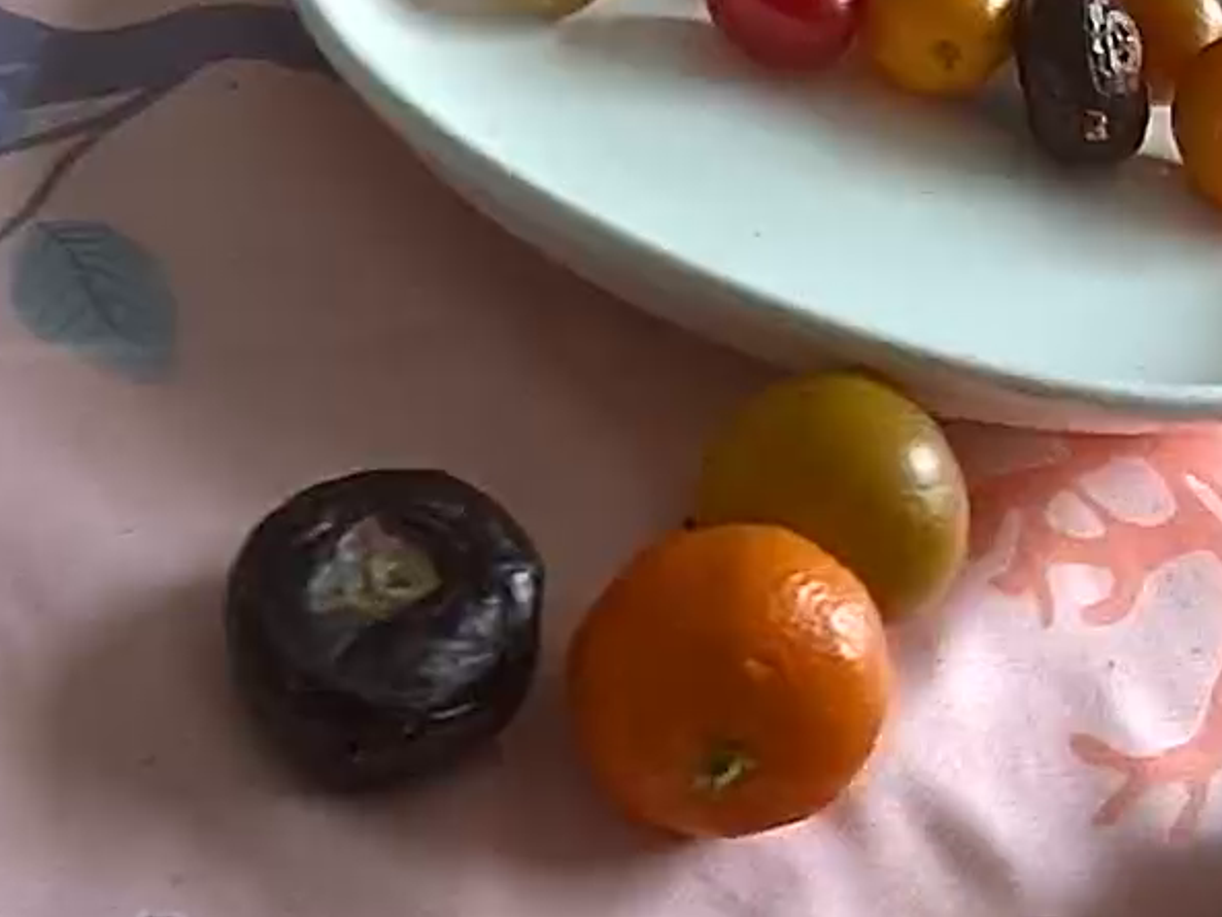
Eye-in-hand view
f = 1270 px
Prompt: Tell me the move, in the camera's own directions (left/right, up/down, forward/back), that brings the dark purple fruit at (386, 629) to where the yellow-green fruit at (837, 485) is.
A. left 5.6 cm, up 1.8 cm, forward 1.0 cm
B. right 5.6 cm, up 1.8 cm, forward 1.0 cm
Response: B

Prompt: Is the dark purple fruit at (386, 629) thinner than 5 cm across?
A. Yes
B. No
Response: A

